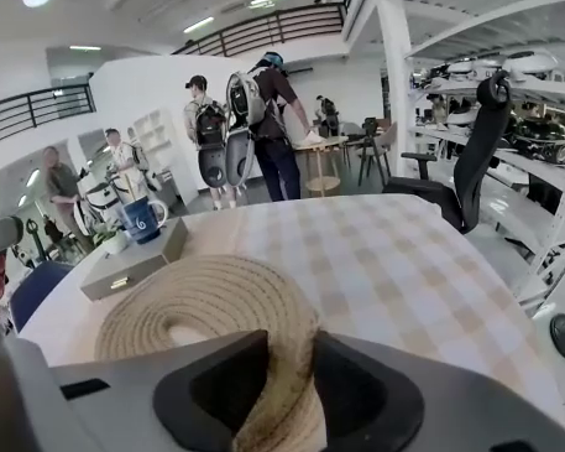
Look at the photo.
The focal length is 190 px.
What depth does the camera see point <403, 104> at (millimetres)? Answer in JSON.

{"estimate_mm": 1767}

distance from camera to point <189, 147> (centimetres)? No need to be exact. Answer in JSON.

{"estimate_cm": 336}

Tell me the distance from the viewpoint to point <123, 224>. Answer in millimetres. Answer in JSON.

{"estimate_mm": 364}

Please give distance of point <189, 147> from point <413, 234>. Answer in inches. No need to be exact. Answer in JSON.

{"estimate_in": 157}

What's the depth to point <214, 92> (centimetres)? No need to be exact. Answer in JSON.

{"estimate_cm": 283}

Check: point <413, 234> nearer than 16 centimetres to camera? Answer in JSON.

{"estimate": false}

